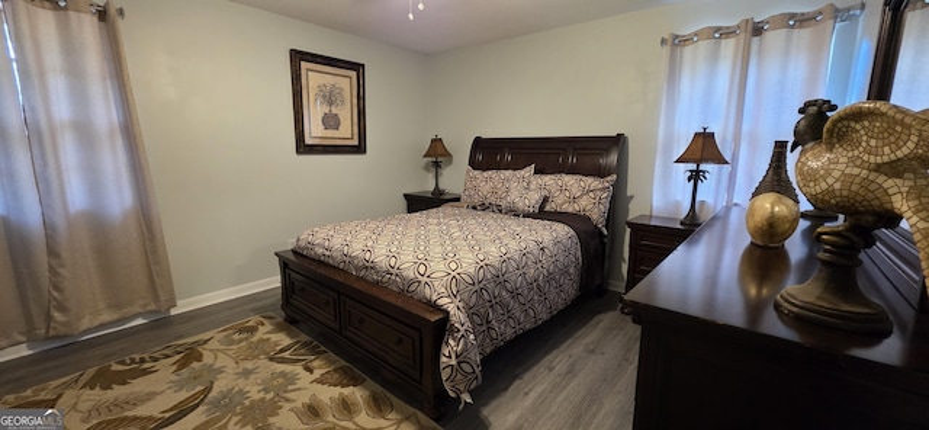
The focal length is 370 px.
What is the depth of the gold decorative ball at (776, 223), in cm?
117.5
